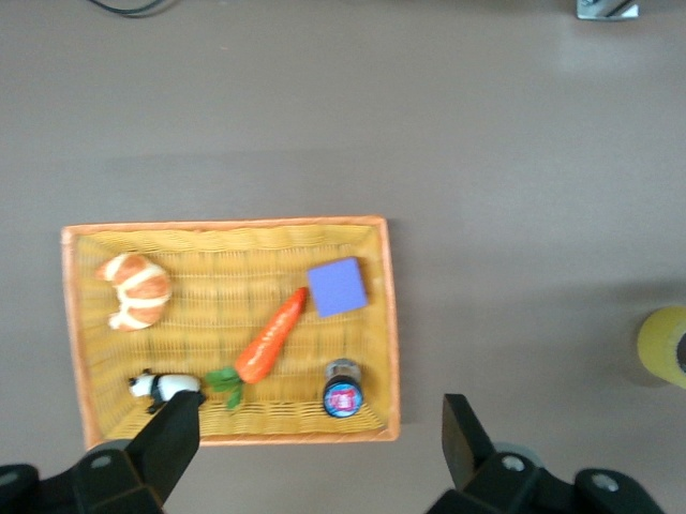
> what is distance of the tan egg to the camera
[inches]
Not in this picture.
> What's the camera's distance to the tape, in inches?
21.2 inches.
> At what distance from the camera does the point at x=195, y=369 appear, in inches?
22.4 inches.
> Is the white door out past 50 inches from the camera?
White door not found.
